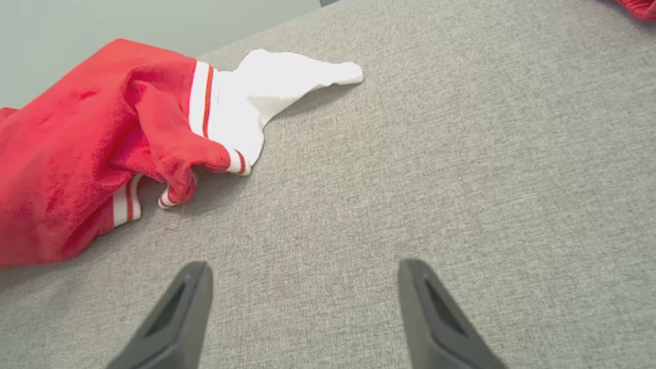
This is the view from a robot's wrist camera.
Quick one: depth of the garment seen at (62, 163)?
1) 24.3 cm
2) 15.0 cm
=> 1)
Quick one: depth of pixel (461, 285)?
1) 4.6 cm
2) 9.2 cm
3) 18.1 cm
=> 3)
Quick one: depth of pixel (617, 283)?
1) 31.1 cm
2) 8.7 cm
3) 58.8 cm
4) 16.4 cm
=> 4)
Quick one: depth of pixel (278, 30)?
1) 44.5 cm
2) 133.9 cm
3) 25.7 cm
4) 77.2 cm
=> 1)
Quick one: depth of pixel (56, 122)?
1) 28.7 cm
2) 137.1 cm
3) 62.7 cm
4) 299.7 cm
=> 1)
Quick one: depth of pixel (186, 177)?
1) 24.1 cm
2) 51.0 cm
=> 1)
